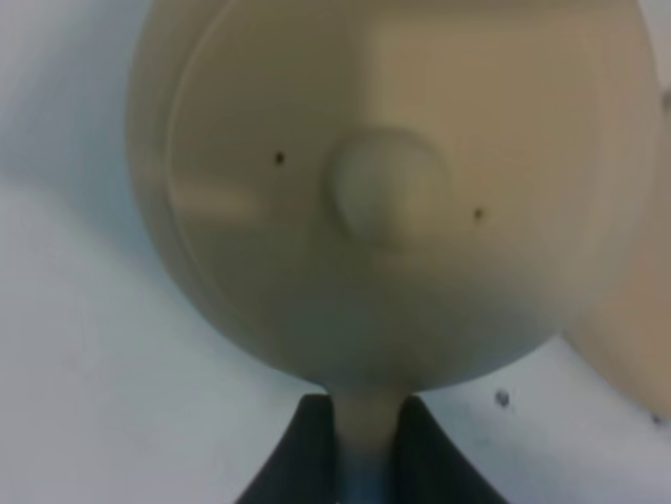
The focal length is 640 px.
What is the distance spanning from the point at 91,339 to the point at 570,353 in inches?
8.21

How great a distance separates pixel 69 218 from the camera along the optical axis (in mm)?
281

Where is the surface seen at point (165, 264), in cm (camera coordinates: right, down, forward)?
(-7.1, 0.6, 26.8)

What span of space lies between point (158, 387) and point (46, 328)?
6.1cm

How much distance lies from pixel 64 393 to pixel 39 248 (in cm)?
7.3

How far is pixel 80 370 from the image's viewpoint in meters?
0.305

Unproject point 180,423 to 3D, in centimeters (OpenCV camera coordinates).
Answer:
(-7.2, 8.1, 29.7)

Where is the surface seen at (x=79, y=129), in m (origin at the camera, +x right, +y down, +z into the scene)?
(-0.106, -0.049, 0.267)

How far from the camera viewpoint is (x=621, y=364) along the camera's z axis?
229 mm

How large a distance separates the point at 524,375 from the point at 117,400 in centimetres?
18.6

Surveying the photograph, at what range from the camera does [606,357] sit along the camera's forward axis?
231mm

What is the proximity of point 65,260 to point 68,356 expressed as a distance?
0.158 feet

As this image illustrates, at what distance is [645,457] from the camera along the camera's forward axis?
242mm

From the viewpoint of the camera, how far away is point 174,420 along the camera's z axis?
11.73 inches

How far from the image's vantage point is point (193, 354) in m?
0.285

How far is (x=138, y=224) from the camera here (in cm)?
27.2

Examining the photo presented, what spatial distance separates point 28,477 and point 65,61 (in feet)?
0.703

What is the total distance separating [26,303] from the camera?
302mm
